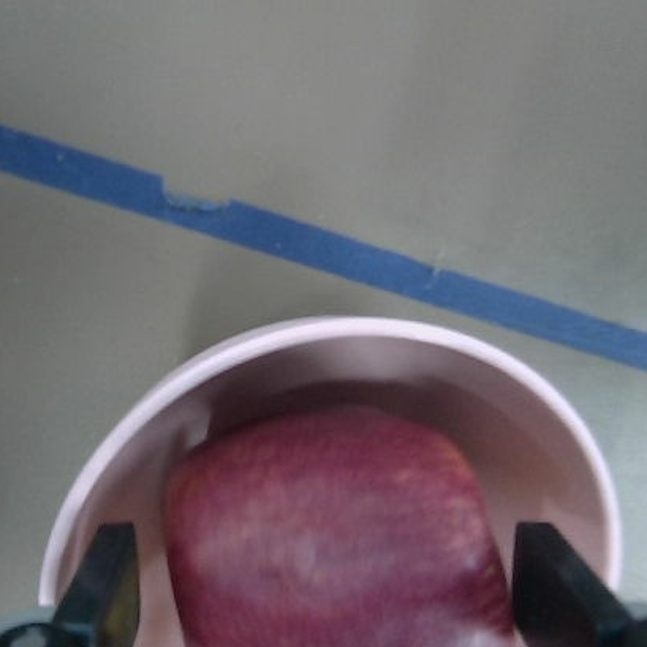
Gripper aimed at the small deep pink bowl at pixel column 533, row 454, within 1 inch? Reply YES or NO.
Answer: NO
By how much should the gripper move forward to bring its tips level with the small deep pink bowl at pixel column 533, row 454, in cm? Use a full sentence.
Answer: The approach-axis offset between the TCP and the small deep pink bowl at pixel column 533, row 454 is 3.9 centimetres.
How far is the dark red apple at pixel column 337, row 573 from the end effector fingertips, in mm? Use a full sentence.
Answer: The dark red apple at pixel column 337, row 573 is located 14 millimetres from the end effector's fingertips.
